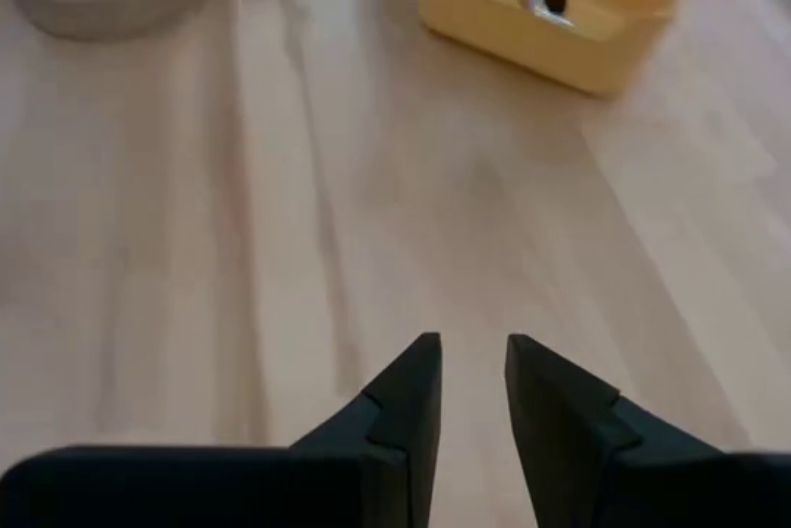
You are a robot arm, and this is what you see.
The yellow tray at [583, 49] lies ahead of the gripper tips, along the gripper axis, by 266 mm.
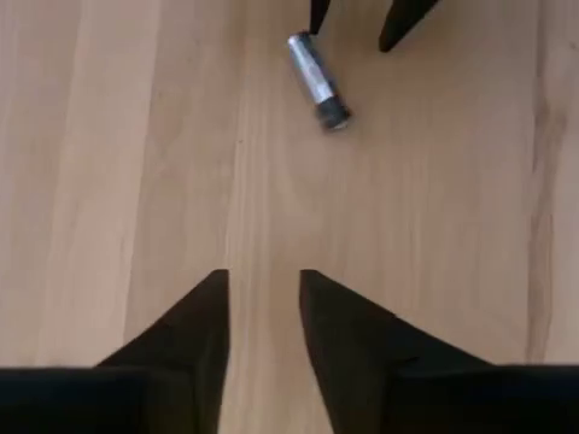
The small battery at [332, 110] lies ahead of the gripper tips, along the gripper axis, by 102 mm.
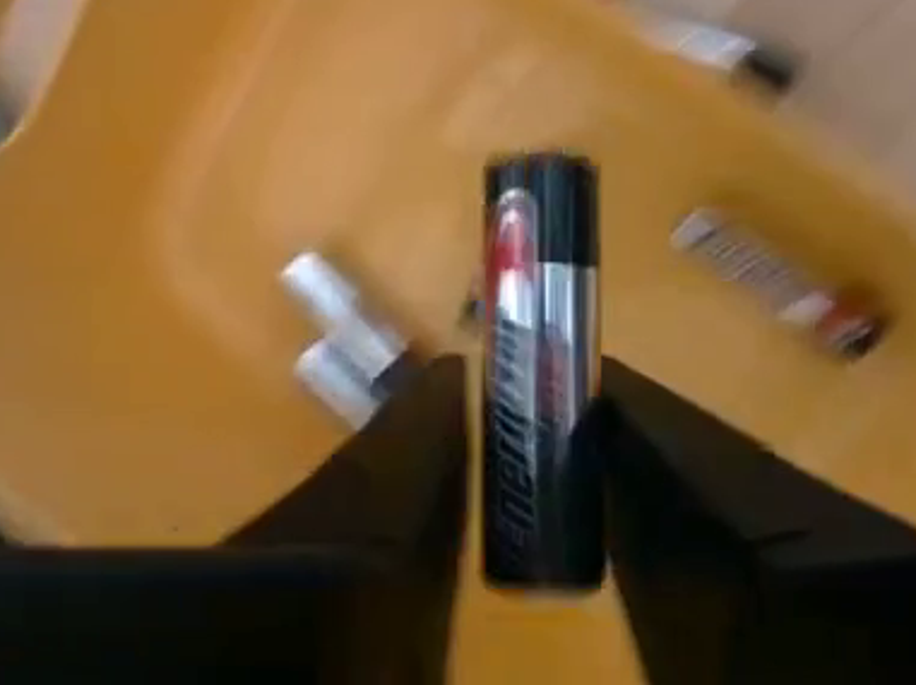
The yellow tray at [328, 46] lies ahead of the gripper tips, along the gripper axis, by 108 mm.
